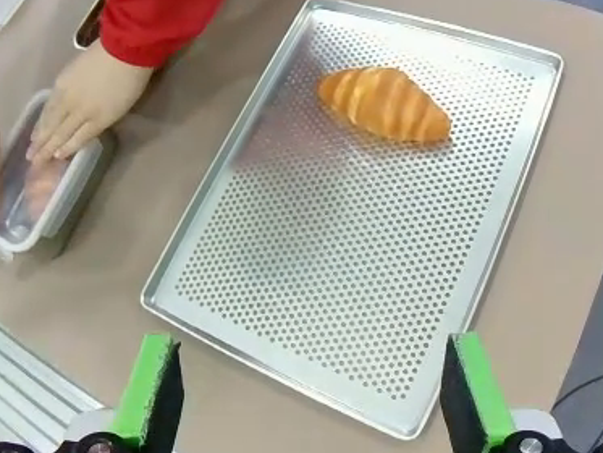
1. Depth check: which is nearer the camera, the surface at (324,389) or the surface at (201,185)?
surface at (324,389)
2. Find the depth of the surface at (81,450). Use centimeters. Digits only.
9.9
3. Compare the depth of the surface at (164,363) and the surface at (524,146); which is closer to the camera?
surface at (164,363)
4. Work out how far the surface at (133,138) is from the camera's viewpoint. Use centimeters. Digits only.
67.6
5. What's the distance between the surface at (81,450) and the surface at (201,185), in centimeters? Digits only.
52.6
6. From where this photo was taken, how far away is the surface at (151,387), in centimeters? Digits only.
12.1
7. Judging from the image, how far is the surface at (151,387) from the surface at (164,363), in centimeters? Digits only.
1.1
